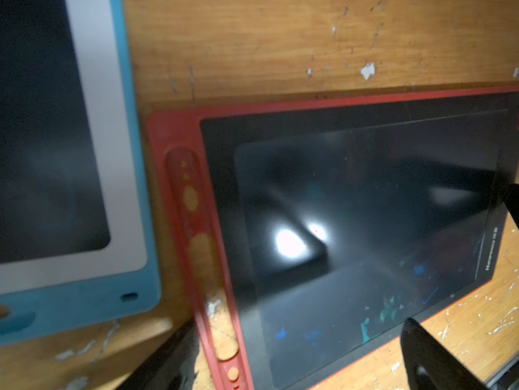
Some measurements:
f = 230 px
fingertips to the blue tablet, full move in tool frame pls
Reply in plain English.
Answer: Go 7.0 centimetres to the left, 4.2 centimetres up and 0.9 centimetres back.
